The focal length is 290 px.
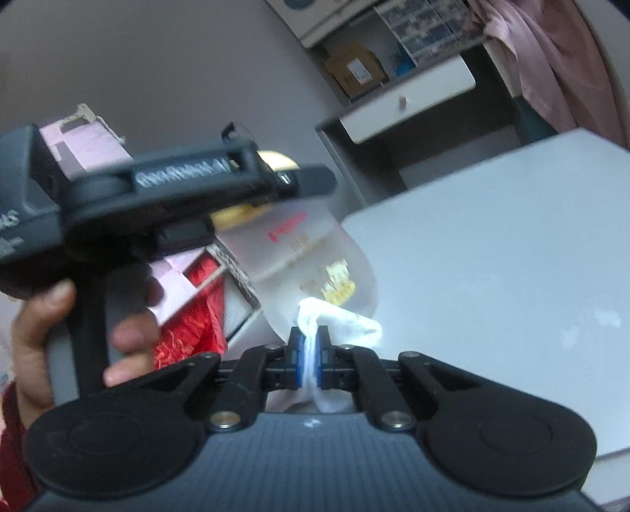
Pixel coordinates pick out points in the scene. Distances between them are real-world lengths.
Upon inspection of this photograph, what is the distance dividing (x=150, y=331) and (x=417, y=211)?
0.296 metres

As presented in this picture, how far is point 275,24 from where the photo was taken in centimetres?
140.2

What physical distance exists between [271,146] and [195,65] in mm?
973

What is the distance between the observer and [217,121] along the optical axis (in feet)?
6.804

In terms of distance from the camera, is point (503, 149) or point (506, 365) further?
point (503, 149)

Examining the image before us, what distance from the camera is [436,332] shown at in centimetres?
14.2

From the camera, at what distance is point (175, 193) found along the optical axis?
9.9 centimetres

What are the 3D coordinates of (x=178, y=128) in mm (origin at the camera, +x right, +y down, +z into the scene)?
(-1221, -1239, 2259)

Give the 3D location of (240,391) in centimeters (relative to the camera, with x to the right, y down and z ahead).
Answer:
(-1.8, 3.1, 6.5)

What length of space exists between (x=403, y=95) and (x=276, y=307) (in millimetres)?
1035

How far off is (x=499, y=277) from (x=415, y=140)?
1599 mm

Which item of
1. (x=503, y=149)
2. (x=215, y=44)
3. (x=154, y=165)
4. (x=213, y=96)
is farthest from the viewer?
(x=213, y=96)

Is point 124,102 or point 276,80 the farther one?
point 124,102

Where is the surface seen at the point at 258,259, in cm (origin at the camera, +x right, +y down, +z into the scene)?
(-3.1, -0.3, 16.5)

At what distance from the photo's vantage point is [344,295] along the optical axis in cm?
17.3

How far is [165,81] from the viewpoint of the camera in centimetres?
195.7

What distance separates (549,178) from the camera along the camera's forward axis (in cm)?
19.5

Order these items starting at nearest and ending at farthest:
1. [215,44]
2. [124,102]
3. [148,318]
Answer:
[148,318]
[215,44]
[124,102]

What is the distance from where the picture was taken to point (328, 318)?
5.42 inches

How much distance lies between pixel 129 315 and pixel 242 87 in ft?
7.115

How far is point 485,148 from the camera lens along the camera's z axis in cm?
129.5

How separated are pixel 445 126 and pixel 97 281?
1.674 m
